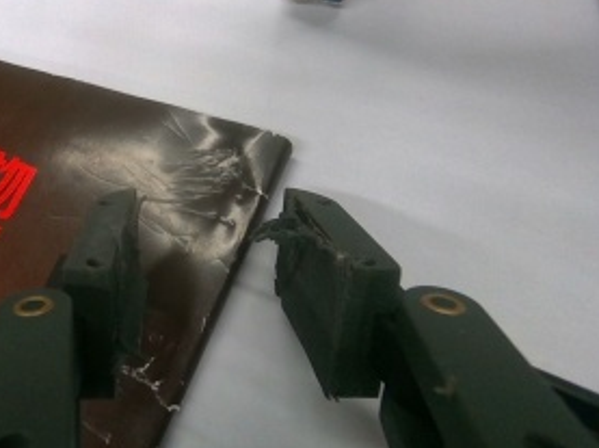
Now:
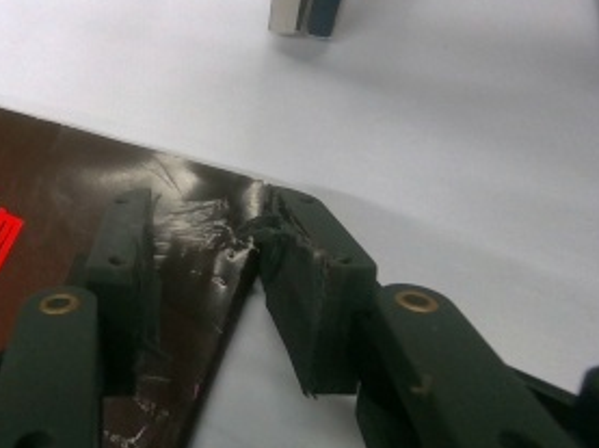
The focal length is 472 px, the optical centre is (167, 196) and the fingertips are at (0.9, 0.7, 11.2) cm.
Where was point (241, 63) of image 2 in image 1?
[255, 27]
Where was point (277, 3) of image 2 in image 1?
out of view
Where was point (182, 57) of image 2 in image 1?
[197, 20]
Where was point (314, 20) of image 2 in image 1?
out of view
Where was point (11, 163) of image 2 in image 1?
[25, 116]
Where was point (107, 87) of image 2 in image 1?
[121, 47]
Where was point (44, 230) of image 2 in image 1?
[56, 178]
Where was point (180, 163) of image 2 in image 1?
[193, 117]
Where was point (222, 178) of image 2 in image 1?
[232, 129]
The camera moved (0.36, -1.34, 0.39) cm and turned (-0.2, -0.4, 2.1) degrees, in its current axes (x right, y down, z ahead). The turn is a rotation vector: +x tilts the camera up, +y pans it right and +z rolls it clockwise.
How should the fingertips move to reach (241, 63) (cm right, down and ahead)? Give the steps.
Same point in image 1: (255, 27)
Lens distortion: small
Corrected for the turn = (255, 27) rotated by (0.2, 0.4, -2.1) degrees = (252, 22)
Parallax in y = 22 - 63 = -41 px
Pixels from centre = 22 - 196 = -174 px
Depth = (focal length × move down - pixels from centre × move ahead) / parallax = (472 × (-1.34) - (-174) × 0.39) / (-41) = (-632.48 - (-67.86)) / (-41) = -564.62 / (-41) = 13.8 cm
Right of the camera = (x - centre x) × depth / focal length = (241 - 167) × 13.8 / 472 = 2.2 cm
Down from the camera = (y - centre y) × depth / focal length = (63 - 196) × 13.8 / 472 = -3.9 cm
From the fingertips = (right, down, depth) - fingertips = (2.2, -3.9, 13.8) - (0.9, 0.7, 11.2) = (1.3, -4.6, 2.6) cm
Is that point where the fingertips would close? no
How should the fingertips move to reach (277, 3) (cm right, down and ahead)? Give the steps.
Same point in image 1: out of view, so can't triangulate
Depth ≈ 12.1 cm
Right of the camera = (x - centre x) × depth / focal length = (277 - 167) × 12.1 / 472 = 2.8 cm
Down from the camera = (y - centre y) × depth / focal length = (3 - 196) × 12.1 / 472 = -4.9 cm
From the fingertips = (right, down, depth) - fingertips = (2.8, -4.9, 12.1) - (0.9, 0.7, 11.2) = (1.9, -5.6, 0.9) cm
Is that point where the fingertips would close? no
